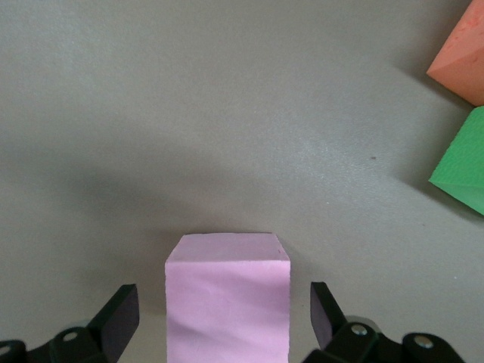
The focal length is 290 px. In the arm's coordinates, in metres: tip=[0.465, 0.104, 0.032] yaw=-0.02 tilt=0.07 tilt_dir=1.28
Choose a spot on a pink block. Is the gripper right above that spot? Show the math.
Pink block: at (228, 295)
Going straight down, the gripper lands at: (224, 289)
Offset right in the picture ≈ 0.003 m
Offset up in the picture ≈ 0.007 m (as if seen from straight overhead; perspective puts the point's pixel below the landing spot)
Picture right, in the arm's axes = (cos(yaw), sin(yaw)) = (cos(-0.02), sin(-0.02)) = (1.000, -0.020)
Picture up, in the arm's axes = (-sin(yaw), cos(yaw)) = (0.020, 1.000)
Move = offset right × picture right + offset up × picture up = 0.003 × (1.000, -0.020) + 0.007 × (0.020, 1.000) = (0.003, 0.007) m
Target = tip + move = (0.465, 0.104) + (0.003, 0.007) = (0.468, 0.111) m
Length of the move = √(0.003² + 0.007²) = 0.008 m
Lined up (within 0.02 m)? 0.008 < 0.02, so yes
